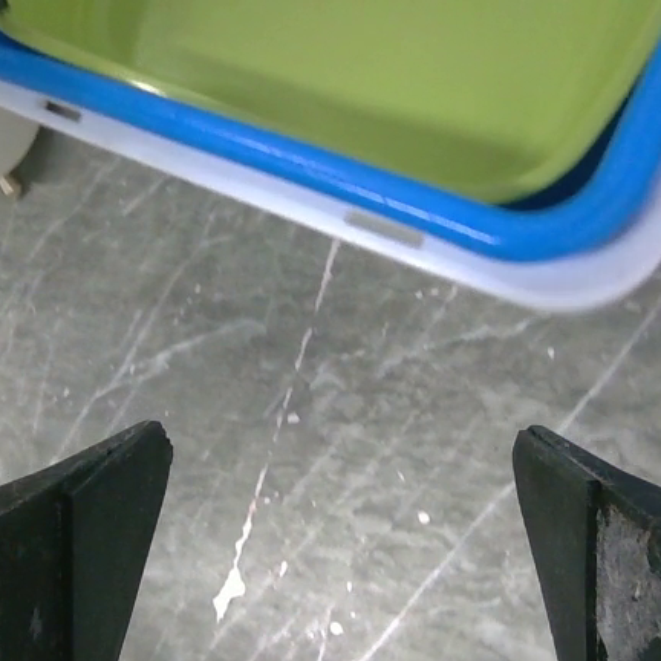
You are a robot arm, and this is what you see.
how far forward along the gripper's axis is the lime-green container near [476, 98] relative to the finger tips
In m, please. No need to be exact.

0.25

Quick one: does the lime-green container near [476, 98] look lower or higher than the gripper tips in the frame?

higher

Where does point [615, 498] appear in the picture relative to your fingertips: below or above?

below

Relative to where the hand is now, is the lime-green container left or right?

right

